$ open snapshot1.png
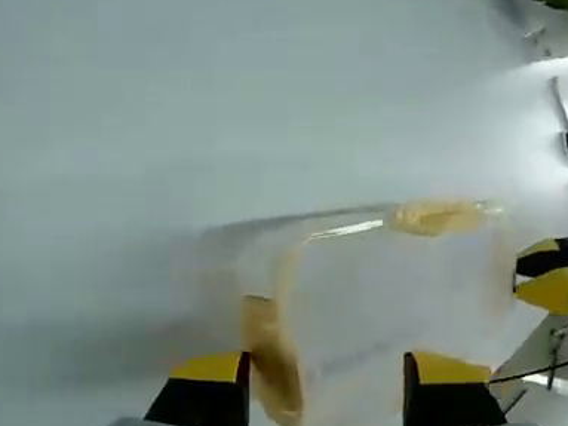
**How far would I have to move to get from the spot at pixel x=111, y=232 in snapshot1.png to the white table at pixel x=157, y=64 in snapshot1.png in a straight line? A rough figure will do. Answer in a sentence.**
It's about 10 centimetres.

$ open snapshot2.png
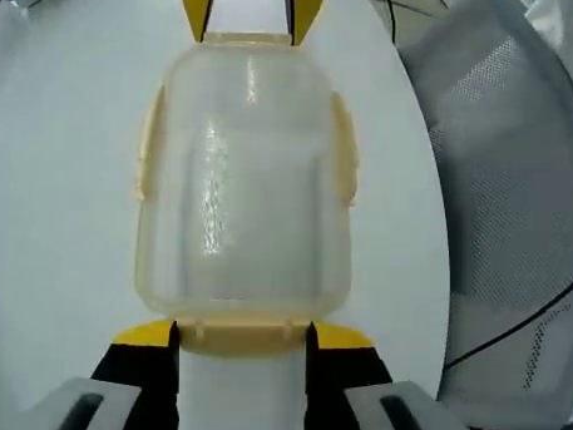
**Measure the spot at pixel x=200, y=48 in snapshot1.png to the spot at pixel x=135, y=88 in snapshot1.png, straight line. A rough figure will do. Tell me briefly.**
Just about 5 centimetres.

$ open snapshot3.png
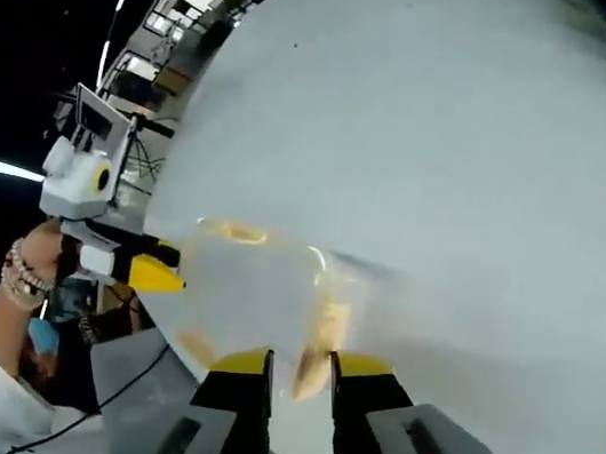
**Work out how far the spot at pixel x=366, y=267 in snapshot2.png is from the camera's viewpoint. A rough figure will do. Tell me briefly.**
Approximately 22 centimetres.

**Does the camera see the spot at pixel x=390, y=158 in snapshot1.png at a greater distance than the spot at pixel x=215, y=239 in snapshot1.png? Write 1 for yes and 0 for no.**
1

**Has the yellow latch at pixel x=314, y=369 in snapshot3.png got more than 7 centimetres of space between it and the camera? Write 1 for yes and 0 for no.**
1

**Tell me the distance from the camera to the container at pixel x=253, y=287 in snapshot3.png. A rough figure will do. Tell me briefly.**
26 centimetres or so.

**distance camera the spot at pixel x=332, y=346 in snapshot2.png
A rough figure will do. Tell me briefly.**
Maybe 9 centimetres.

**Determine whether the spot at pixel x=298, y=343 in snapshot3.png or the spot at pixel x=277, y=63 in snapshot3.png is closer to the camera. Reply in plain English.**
The spot at pixel x=298, y=343 in snapshot3.png, by the look of it.

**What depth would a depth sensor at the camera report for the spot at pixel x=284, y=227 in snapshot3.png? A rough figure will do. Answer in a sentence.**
It's about 25 centimetres away.

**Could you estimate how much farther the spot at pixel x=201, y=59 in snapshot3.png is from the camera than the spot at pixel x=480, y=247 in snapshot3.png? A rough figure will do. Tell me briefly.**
About 331 centimetres.

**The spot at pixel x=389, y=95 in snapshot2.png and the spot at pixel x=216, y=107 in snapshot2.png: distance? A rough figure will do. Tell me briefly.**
19 centimetres or so.

